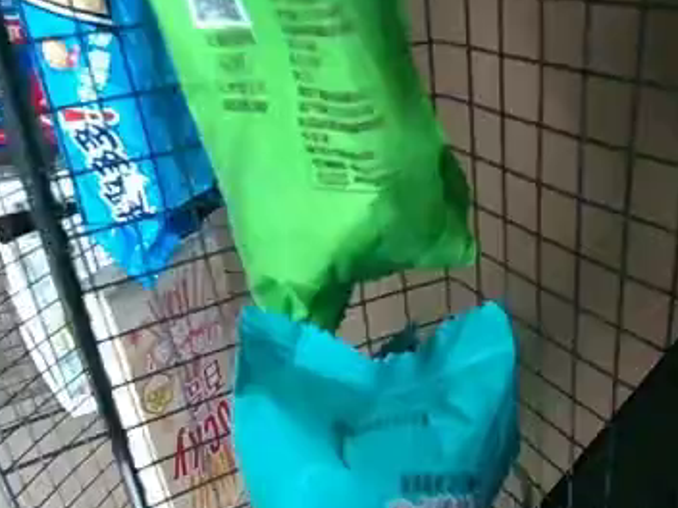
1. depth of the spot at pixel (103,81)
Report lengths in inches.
approximately 11.7 inches
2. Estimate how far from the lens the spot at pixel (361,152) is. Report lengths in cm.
approximately 13.5 centimetres
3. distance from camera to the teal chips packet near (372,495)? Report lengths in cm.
approximately 11.2 centimetres
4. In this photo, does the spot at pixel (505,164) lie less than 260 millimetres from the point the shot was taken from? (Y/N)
N
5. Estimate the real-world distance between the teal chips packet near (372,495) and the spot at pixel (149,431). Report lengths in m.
approximately 0.261 metres
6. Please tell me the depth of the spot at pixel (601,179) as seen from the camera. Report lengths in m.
approximately 0.716 metres
